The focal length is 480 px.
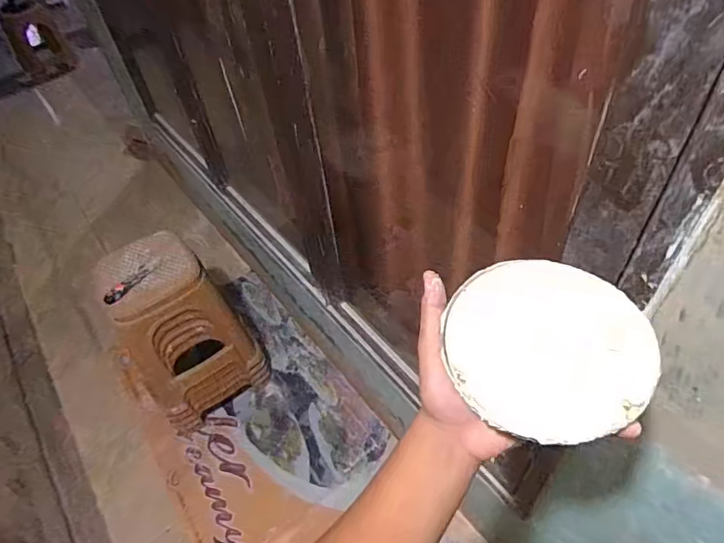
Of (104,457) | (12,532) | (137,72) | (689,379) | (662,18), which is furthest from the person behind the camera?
(137,72)

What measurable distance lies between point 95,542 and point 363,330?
3.211 ft

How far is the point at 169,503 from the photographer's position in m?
1.484

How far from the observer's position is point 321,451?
60.56 inches

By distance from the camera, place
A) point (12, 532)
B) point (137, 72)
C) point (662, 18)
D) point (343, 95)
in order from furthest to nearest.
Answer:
point (137, 72), point (12, 532), point (343, 95), point (662, 18)

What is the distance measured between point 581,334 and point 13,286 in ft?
8.303

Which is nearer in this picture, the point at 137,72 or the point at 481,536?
the point at 481,536

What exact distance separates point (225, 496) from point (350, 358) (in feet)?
1.870

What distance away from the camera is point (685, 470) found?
1.864 feet

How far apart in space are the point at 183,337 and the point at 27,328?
1164 millimetres

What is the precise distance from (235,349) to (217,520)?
1.662ft

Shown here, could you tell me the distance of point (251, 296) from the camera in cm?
208.3

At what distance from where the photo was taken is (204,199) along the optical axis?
2.311 meters

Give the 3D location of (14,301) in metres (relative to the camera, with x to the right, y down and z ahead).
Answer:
(-1.482, 0.126, 2.041)

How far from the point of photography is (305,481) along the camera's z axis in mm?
1489

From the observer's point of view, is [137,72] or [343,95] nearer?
[343,95]

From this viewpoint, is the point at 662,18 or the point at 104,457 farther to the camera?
the point at 104,457

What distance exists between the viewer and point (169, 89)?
2.245 m

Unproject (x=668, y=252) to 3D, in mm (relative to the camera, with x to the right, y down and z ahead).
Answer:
(283, -17, 440)

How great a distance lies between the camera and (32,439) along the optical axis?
1.566 meters

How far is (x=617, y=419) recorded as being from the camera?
31.6 centimetres

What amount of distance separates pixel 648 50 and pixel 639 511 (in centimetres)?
63.0

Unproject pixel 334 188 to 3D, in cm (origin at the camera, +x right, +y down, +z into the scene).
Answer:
(-7.1, -21.5, 123.0)
